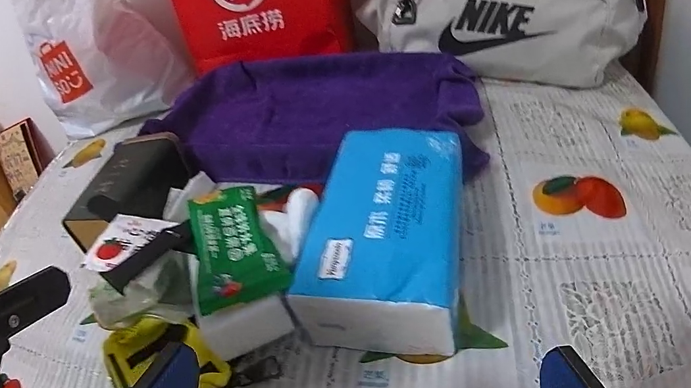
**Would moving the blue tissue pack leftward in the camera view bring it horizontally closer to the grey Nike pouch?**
no

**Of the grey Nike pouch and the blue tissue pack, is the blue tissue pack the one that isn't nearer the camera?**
no

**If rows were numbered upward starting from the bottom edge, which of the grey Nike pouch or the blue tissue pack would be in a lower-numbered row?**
the blue tissue pack

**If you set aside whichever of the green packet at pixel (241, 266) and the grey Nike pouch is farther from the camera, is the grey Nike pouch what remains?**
no

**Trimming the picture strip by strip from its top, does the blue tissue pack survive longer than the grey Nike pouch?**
yes

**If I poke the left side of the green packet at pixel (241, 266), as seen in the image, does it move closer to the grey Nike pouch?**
yes

